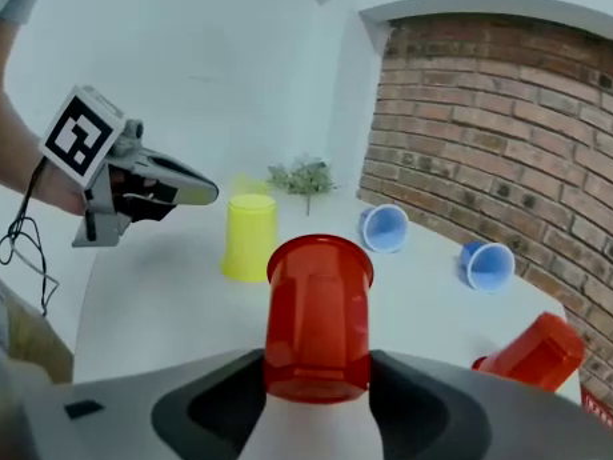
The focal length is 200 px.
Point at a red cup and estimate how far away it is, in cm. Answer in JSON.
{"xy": [319, 275], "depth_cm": 10.2}
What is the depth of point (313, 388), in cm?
8.5
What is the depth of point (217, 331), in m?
0.147
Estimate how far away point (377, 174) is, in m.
0.726
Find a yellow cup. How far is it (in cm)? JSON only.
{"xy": [251, 222], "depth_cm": 18.0}
